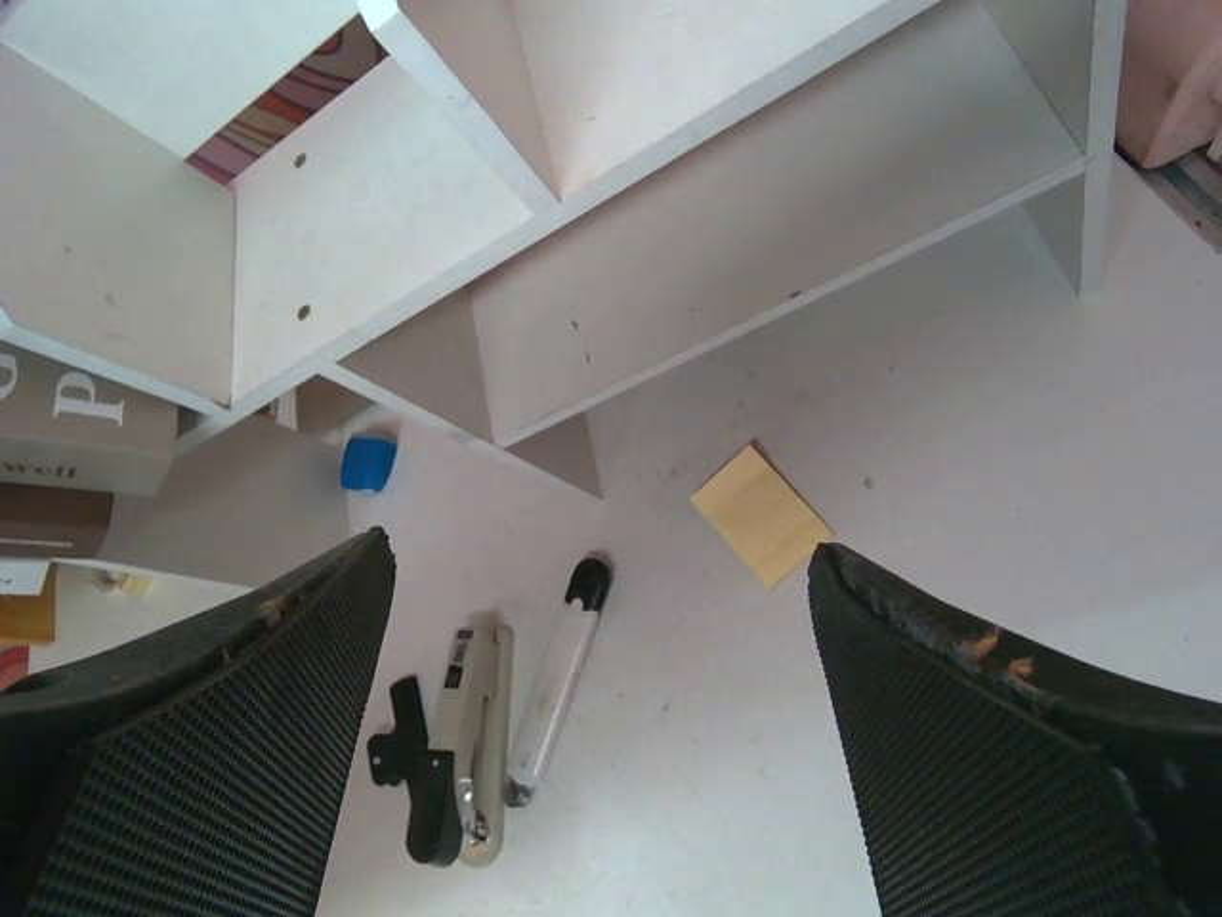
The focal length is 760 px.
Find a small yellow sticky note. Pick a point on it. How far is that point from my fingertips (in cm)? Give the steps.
Where the fingertips would meet: pixel (600, 554), depth ≈ 14.9 cm
Small yellow sticky note: pixel (760, 516), depth ≈ 46.1 cm
Ahead = object depth - fingertip depth = 46.1 - 14.9 = 31.2 cm
Right of the fingertips ≈ 9.4 cm
Down from the fingertips ≈ 1.3 cm
Distance = √(ahead² + right² + down²) = √(31.2² + 9.4² + 1.3²) = 32.6 cm
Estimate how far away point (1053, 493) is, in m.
0.39
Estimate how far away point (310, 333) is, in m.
0.33
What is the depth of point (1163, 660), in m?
0.35
